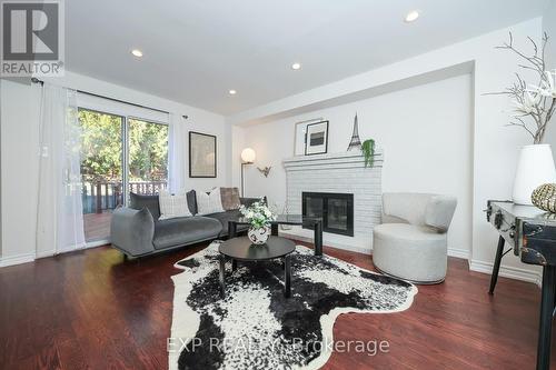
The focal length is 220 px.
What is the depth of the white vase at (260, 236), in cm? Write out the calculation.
Opposite edges: (247, 234), (270, 234)
Actual size ≈ 23.0 cm
Apparent size = 270 - 247 = 23 px
Distance from the camera = focal length · actual size / apparent size = 220 · 23.0 / 23 = 220.0 cm
